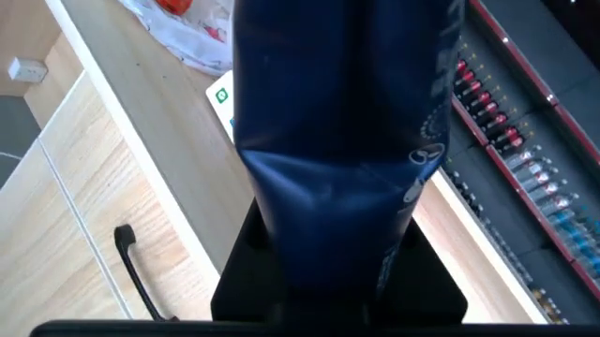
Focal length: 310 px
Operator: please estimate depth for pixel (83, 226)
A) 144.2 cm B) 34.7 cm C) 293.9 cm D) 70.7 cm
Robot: B
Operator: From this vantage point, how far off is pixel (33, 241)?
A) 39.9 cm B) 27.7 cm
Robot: A
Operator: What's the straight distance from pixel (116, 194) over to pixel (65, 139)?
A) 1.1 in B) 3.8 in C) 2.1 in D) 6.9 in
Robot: B
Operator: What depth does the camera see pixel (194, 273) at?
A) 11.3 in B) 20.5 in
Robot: A
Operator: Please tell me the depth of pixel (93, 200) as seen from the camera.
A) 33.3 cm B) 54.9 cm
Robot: A
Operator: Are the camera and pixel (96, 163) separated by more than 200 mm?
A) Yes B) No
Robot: A
